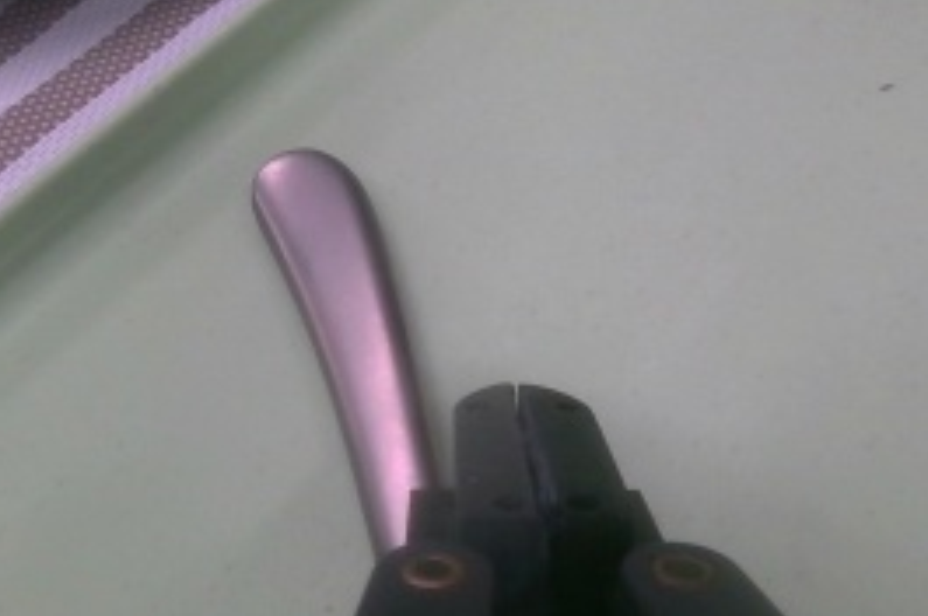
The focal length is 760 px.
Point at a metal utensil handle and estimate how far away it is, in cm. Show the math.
Location: (337, 313)
Edge pixels: (318, 358), (401, 329)
Apparent size = sqrt((401 - 318)**2 + (358 - 329)**2) = 88 px
True size ~ 1.4 cm
Depth = focal length * true size / apparent size = 760 * 1.4 / 88 = 12.1 cm
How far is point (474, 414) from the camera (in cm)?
9.2
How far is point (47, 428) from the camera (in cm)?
11.7
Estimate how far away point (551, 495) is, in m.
0.078
